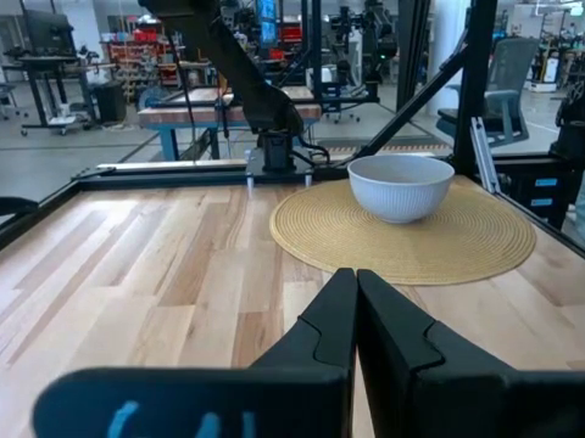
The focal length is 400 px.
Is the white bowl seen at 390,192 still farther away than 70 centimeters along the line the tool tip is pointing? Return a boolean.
False
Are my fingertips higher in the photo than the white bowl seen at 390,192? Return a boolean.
False
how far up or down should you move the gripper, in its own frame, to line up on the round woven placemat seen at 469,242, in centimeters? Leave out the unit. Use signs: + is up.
-14.8
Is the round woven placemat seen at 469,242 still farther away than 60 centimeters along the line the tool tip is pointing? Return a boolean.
False
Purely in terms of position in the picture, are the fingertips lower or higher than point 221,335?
Higher
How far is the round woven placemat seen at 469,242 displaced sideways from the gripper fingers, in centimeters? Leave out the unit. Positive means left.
-18.0
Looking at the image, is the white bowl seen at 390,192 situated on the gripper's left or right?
right
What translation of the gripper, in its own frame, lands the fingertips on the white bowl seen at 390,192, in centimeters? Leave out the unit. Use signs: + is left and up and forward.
(-7.5, -8.7, 40.9)
